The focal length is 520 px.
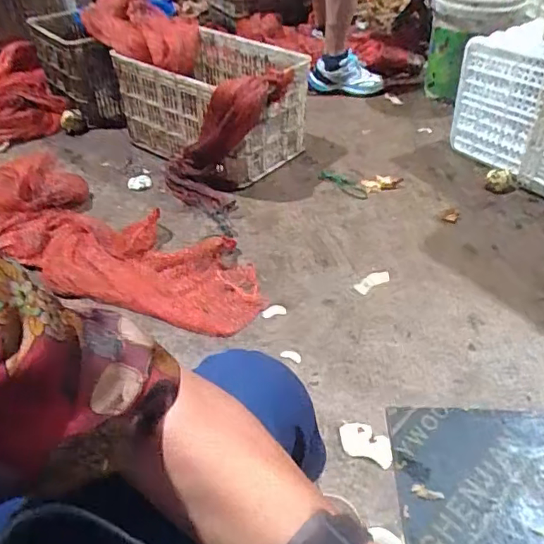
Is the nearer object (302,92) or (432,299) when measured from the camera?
(432,299)

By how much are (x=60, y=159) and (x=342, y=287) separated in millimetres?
1032

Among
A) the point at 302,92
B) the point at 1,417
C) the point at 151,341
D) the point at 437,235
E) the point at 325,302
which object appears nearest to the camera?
the point at 1,417

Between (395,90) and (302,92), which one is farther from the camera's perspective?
(395,90)

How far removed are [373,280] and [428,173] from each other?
0.484 m

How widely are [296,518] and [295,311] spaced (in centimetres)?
82.3

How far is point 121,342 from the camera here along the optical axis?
31.9 cm

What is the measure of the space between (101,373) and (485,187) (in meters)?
1.312

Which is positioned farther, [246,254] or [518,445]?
[246,254]

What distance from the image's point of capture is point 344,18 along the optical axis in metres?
1.646

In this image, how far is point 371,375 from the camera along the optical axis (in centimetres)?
99.2

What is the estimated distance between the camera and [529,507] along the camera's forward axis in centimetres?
52.0

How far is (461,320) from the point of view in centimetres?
107.9

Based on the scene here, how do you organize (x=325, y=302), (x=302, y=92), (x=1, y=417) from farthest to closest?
(x=302, y=92), (x=325, y=302), (x=1, y=417)

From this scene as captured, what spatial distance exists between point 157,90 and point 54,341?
1.372 meters

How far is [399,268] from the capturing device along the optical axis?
1.186m

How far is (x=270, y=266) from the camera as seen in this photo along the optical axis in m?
1.239

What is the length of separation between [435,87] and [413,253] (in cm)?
81.4

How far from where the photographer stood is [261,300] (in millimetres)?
1121

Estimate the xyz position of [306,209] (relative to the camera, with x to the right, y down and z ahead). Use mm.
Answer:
(94, -169, 1410)

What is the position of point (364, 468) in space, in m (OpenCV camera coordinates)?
(0.150, 0.319, 0.846)

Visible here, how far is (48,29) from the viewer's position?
1746 mm

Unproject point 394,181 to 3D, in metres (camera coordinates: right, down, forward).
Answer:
(0.340, -0.252, 1.453)
